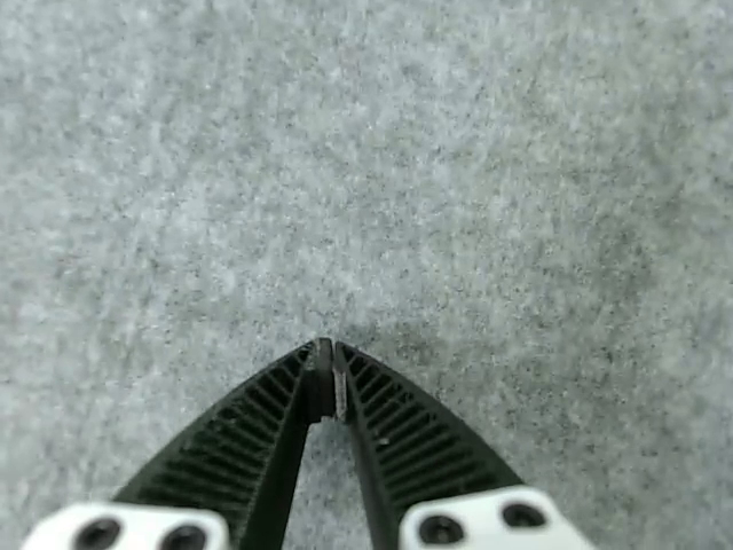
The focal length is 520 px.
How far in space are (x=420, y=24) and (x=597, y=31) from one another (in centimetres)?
4.8

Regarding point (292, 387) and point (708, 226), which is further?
point (708, 226)

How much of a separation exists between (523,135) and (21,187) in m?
0.136

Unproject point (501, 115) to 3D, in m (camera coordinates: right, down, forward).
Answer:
(0.040, -0.041, 0.140)

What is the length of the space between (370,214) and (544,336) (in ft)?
0.181

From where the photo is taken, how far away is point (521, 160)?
0.139 meters

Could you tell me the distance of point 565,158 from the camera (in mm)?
139

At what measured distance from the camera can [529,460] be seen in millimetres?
133

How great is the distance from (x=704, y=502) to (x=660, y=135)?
9.5 centimetres

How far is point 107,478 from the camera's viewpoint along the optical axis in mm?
136

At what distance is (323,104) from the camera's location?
0.141 m

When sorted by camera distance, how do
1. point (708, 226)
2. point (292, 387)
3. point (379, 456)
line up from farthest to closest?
point (708, 226), point (292, 387), point (379, 456)

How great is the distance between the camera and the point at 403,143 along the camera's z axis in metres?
0.140

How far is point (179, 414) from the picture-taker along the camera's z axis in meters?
0.136

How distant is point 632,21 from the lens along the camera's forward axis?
0.141 m

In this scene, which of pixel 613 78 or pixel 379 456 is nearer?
pixel 379 456

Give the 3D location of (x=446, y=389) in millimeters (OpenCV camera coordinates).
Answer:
(24, 31, 135)

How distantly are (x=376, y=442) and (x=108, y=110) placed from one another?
11.4 centimetres

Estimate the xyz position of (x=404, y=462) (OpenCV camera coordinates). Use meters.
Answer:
(0.009, 0.032, 0.086)

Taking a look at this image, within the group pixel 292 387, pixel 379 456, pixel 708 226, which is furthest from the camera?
pixel 708 226

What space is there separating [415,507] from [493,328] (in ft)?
0.220

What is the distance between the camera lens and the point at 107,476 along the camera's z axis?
0.445 ft
